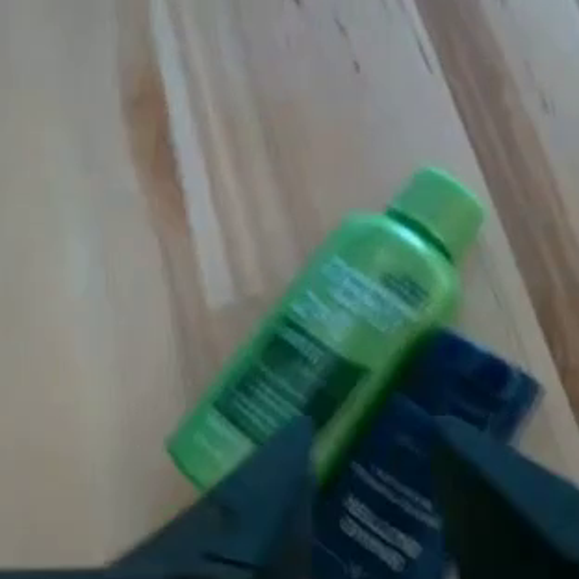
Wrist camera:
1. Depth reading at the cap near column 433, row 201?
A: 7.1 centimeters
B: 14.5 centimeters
B
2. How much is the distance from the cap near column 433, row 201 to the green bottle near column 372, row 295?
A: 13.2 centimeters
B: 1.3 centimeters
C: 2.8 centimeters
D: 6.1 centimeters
C
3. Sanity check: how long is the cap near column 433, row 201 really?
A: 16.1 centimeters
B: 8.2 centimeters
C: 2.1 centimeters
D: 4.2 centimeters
C
